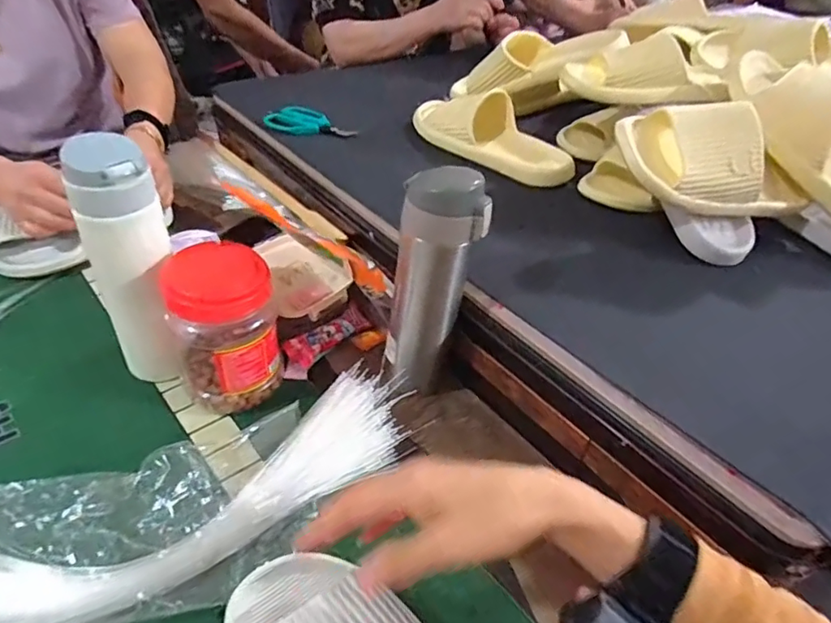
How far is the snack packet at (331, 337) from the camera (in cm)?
58.5
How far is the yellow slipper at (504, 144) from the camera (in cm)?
74.3
